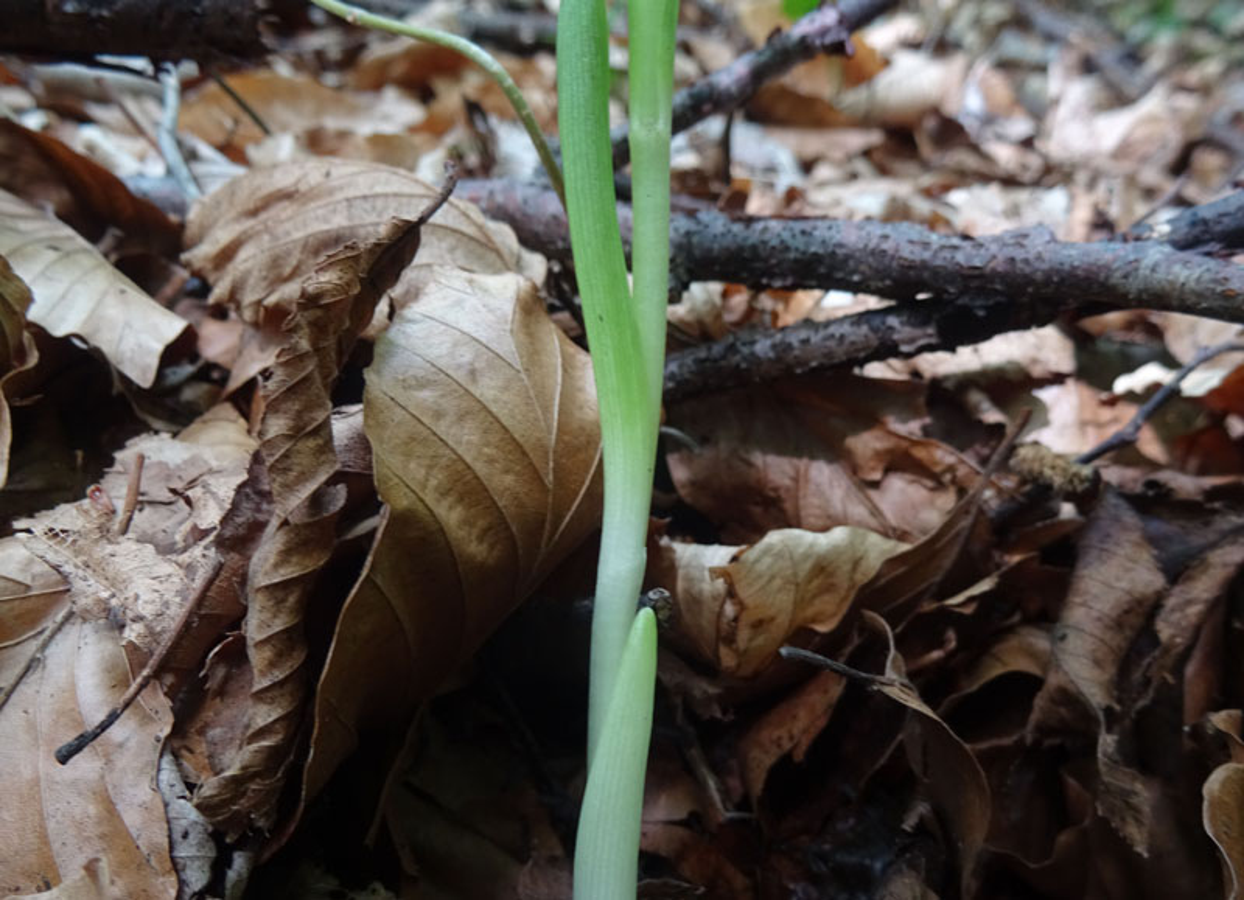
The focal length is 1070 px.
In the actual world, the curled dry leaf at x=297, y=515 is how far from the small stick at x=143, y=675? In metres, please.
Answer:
0.020 metres
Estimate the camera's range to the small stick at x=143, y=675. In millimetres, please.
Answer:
101 millimetres
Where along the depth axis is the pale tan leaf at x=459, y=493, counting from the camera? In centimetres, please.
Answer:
11.1 centimetres
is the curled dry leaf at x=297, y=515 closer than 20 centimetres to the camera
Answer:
Yes
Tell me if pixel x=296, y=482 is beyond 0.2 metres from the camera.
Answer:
No
